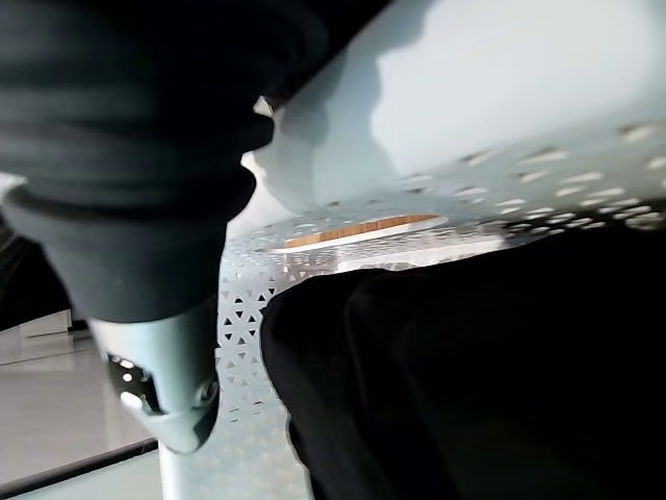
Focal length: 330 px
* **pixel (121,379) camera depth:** 0.072m.
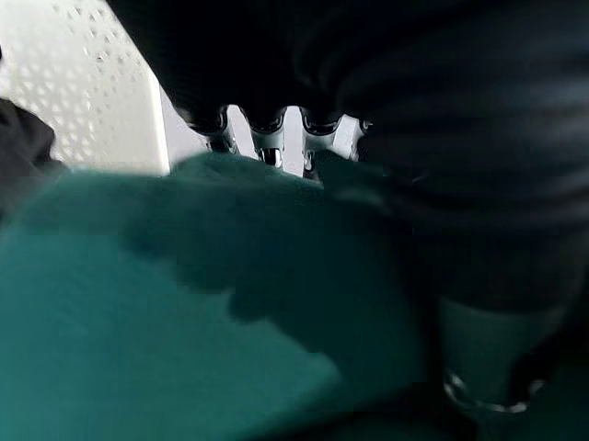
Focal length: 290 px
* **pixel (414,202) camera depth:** 0.066m.
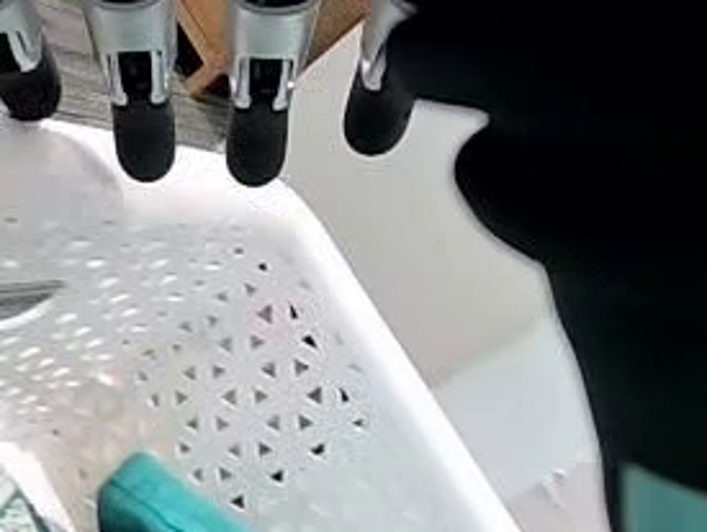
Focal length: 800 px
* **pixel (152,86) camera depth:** 0.142m.
